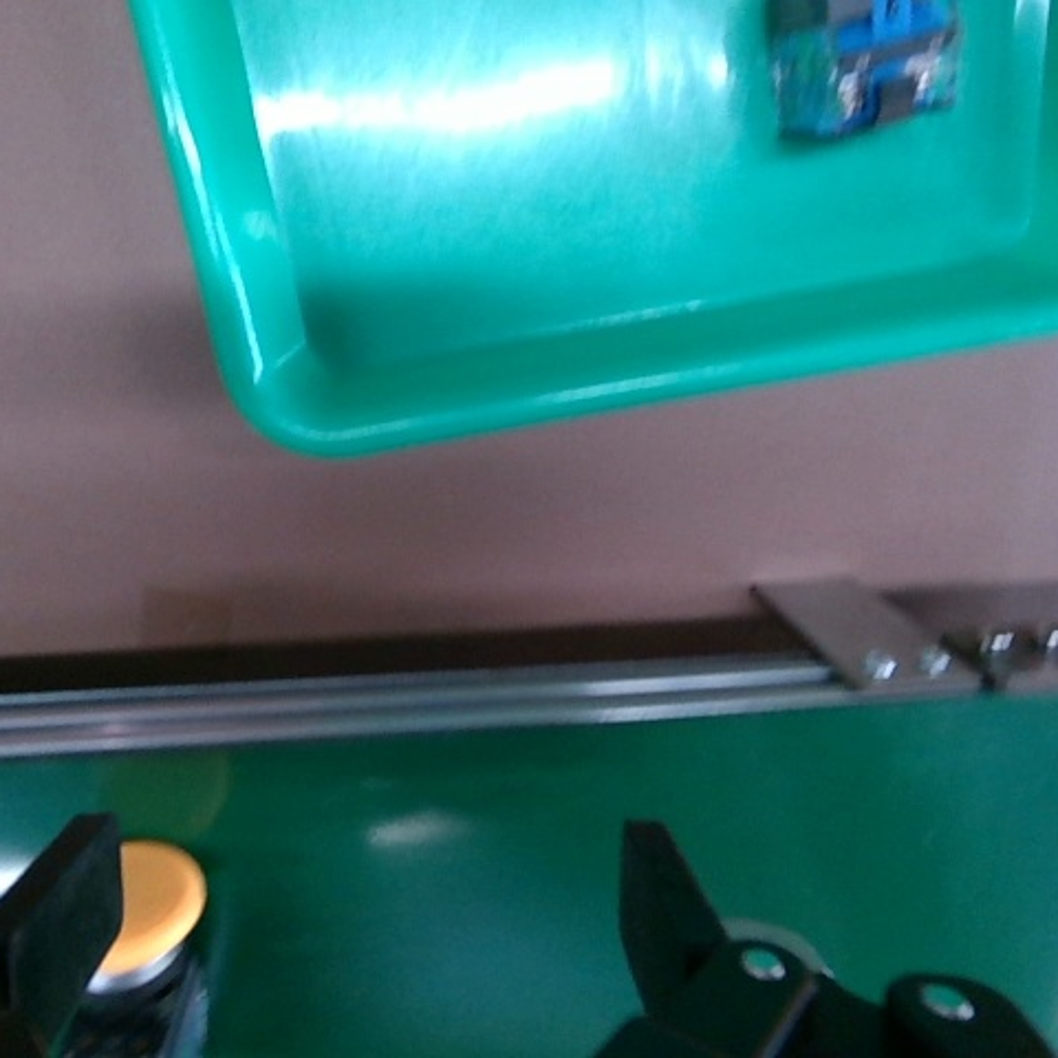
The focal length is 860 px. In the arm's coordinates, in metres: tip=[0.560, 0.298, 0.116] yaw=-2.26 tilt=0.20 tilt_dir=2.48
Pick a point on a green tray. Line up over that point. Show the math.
Green tray: at (470, 214)
Spot straight below the gripper: (395, 601)
Error right in the image ≈ 0.025 m
Error up in the image ≈ 0.118 m
Image right, in the arm's axes = (cos(yaw), sin(yaw)) = (cos(-2.26), sin(-2.26)) = (-0.636, -0.772)
Image up, in the arm's axes = (-sin(yaw), cos(yaw)) = (0.772, -0.636)
Move = error right × image right + error up × image up = 0.025 × (-0.636, -0.772) + 0.118 × (0.772, -0.636) = (0.075, -0.094) m
Target = tip + move = (0.560, 0.298) + (0.075, -0.094) = (0.635, 0.204) m
Length of the move = √(0.075² + (-0.094)²) = 0.120 m
Lined up to begin with (within 0.02 m)? 0.120 ≥ 0.02, so no
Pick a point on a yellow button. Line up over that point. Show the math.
Yellow button: at (162, 880)
Spot straight below the gripper: (395, 601)
Error right in the image ≈ -0.061 m
Error up in the image ≈ -0.049 m
Image right, in the arm's axes = (cos(yaw), sin(yaw)) = (cos(-2.26), sin(-2.26)) = (-0.636, -0.772)
Image up, in the arm's axes = (-sin(yaw), cos(yaw)) = (0.772, -0.636)
Move = error right × image right + error up × image up = -0.061 × (-0.636, -0.772) + (-0.049) × (0.772, -0.636) = (0.001, 0.078) m
Target = tip + move = (0.560, 0.298) + (0.001, 0.078) = (0.561, 0.376) m
Length of the move = √(0.001² + 0.078²) = 0.078 m
Lined up to begin with (within 0.02 m)? 0.078 ≥ 0.02, so no
